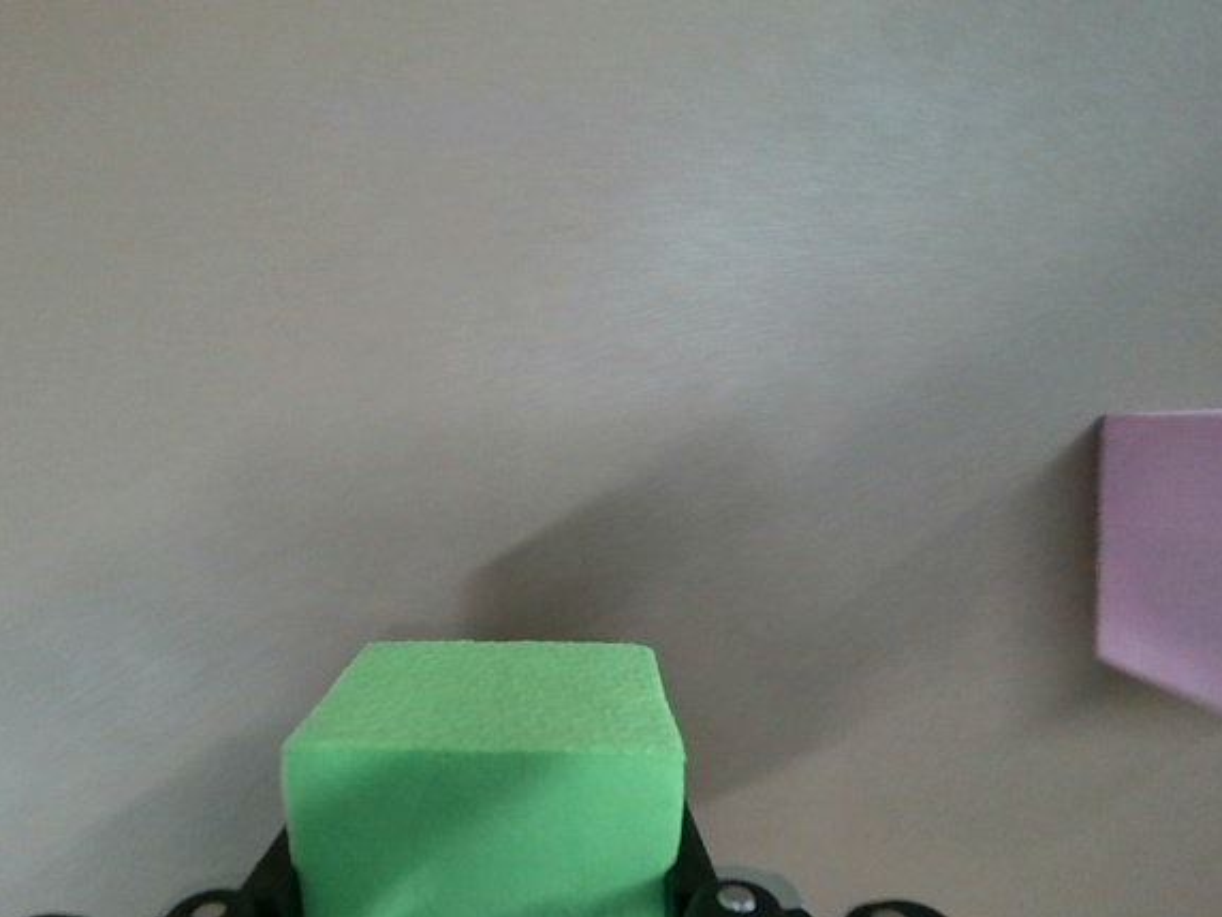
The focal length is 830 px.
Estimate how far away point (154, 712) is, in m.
0.217
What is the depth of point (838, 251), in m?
0.199
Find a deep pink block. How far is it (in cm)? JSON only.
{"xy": [1165, 460], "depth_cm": 18.2}
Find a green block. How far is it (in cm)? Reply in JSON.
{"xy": [486, 789], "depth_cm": 12.3}
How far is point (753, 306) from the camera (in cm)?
20.1
